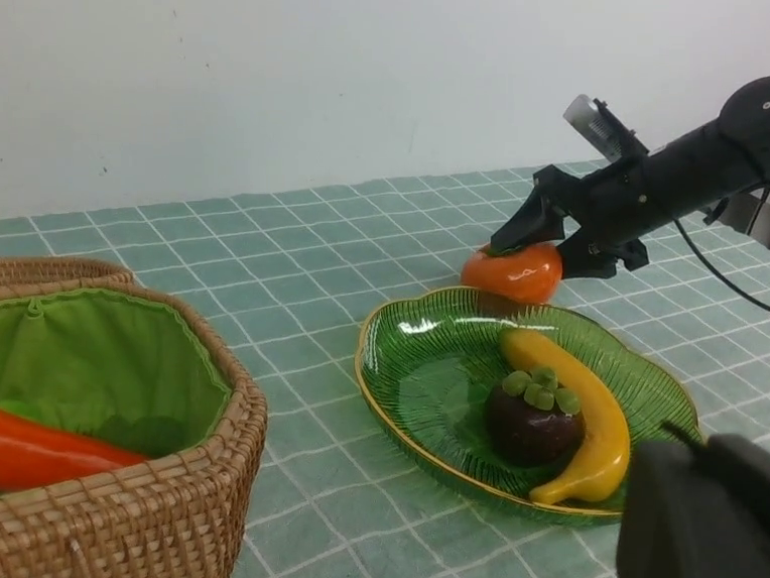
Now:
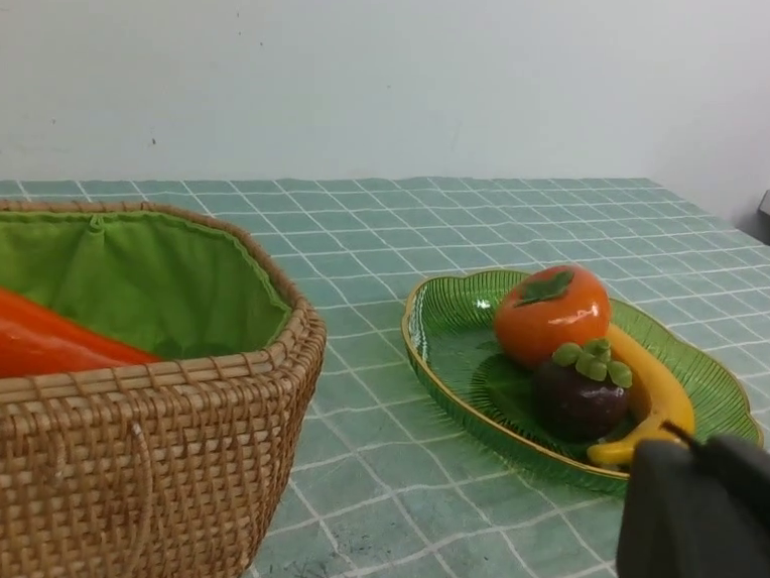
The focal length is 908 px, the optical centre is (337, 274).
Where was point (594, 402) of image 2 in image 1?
[543, 430]
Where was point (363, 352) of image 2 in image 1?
[319, 385]
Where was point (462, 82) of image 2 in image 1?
[414, 85]
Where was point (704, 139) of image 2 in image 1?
[663, 119]
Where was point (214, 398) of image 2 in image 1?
[151, 504]
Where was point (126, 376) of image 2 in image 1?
[61, 494]
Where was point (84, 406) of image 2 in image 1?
[20, 530]
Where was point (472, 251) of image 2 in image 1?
[430, 260]
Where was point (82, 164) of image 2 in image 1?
[33, 200]
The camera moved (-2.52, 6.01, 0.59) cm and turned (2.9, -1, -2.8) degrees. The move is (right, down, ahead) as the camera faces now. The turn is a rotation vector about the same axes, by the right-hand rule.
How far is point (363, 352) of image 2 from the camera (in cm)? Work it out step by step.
Same point in image 1: (319, 385)
Lens distortion: small
Without the rotation = (319, 385) rotated by (-2.9, 1, 2.8) degrees = (328, 431)
Shift in y = 431 - 352 = 79 px
Pixels from centre = 431 - 274 = 157 px
Depth = (focal length * move down - pixels from centre * move ahead) / shift = (908 * 6.01 - 157 * 0.59) / 79 = (5457.08 - 92.63) / 79 = 5364.45 / 79 = 67.9 cm
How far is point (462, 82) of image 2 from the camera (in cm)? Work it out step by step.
Same point in image 1: (414, 85)
Lens distortion: small
Without the rotation = (414, 85) rotated by (-2.9, 1, 2.8) degrees = (437, 137)
Shift in y = 137 - 82 = 55 px
Pixels from centre = 137 - 274 = -137 px
Depth = (focal length * move down - pixels from centre * move ahead) / shift = (908 * 6.01 - (-137) * 0.59) / 55 = (5457.08 - (-80.83)) / 55 = 5537.91 / 55 = 100.7 cm
